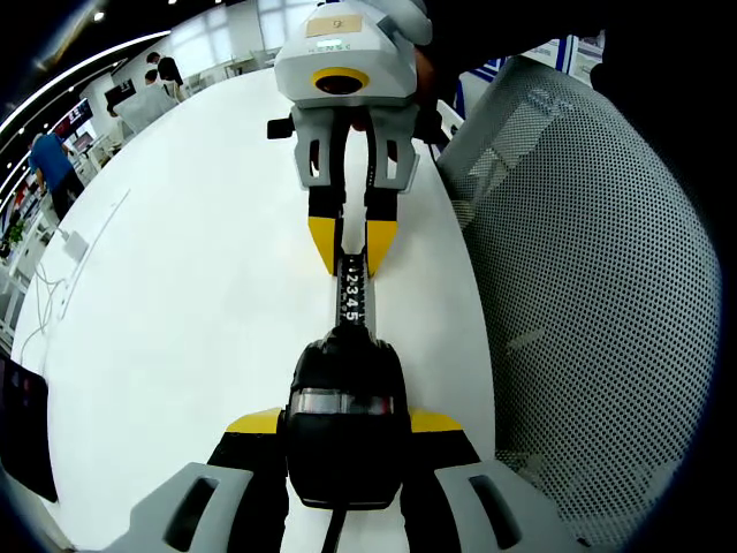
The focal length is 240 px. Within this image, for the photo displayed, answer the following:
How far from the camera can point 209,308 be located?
183 mm

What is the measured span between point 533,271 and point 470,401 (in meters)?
0.118

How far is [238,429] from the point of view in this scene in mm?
75

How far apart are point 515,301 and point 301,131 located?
21.9cm

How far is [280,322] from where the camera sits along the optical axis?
17.7 centimetres

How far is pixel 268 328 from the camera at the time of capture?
0.572 ft

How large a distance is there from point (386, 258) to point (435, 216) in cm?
7.8

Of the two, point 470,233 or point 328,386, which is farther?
point 470,233

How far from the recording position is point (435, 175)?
26.8cm

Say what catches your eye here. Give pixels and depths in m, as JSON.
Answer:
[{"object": "case", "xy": [346, 417], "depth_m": 0.075}]

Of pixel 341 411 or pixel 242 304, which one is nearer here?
pixel 341 411

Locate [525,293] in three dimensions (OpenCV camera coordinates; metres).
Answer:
(0.143, 0.002, 0.174)

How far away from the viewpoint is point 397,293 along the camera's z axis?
18.8 centimetres

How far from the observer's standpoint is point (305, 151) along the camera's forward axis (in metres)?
0.155

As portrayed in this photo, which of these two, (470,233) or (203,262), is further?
(470,233)

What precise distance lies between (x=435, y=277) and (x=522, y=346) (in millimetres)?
95

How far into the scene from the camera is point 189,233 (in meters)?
0.230

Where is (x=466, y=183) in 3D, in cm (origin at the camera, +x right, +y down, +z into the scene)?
(13.4, -13.1, 25.8)
